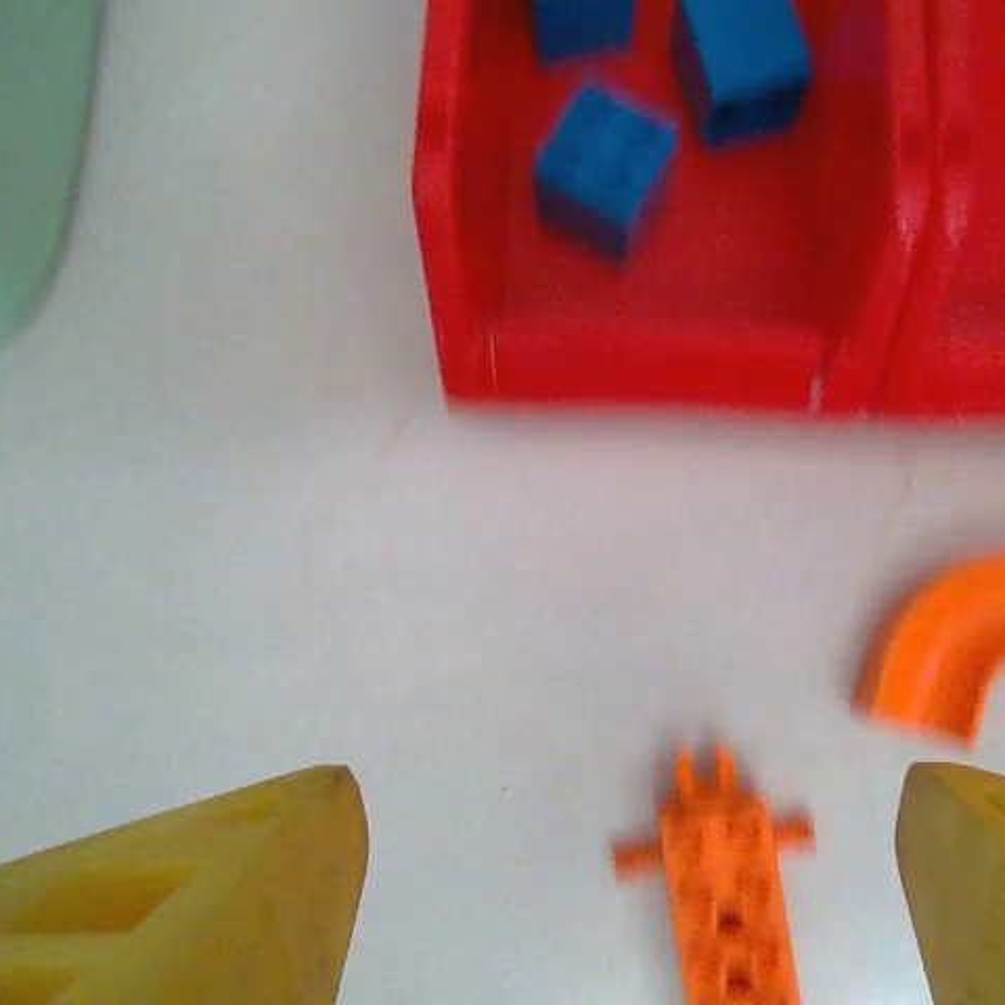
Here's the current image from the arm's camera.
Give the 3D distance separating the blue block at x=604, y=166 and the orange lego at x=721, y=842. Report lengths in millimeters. 192 mm
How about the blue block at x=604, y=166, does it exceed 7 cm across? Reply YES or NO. NO
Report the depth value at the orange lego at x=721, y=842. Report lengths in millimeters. 230 mm
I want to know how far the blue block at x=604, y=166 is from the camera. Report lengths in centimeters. 22.9 cm
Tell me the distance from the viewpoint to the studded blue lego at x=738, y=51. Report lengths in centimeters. 24.1 cm
